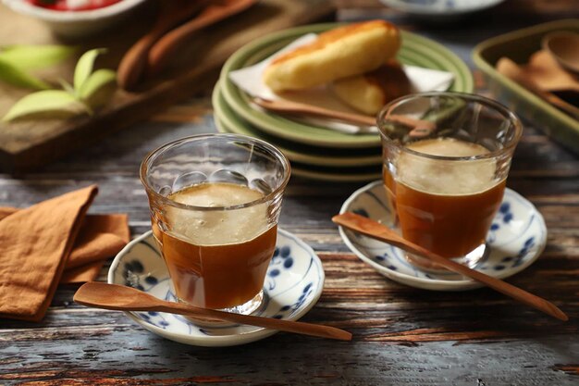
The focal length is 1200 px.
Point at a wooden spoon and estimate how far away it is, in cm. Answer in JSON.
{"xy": [153, 304], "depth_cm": 56.3}
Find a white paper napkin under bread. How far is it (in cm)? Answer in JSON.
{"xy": [324, 94], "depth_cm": 75.5}
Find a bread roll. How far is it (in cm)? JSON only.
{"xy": [334, 56], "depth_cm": 73.0}
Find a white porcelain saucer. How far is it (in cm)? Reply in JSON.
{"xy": [278, 292], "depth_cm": 60.0}
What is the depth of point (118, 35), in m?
0.885
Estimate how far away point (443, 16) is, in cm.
92.8
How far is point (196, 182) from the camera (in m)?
0.616
